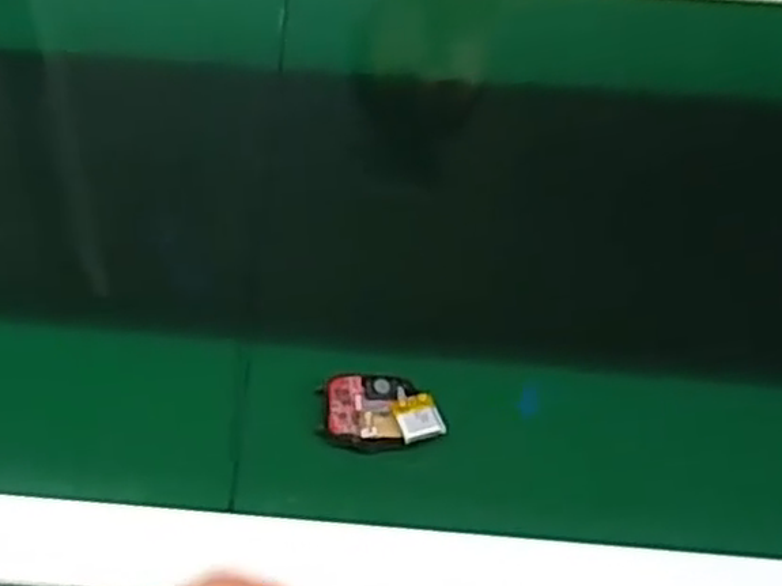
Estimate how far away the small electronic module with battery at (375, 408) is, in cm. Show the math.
Endpoints: (321, 427), (446, 421)
Real span ≈ 5.8 cm
Span in pixels = √((446 - 321)² + (427 - 421)²) = 125 px
Focal length ≈ 950 px
Depth = focal length × real span / span in pixels = 950 × 5.8 / 125 = 44.1 cm
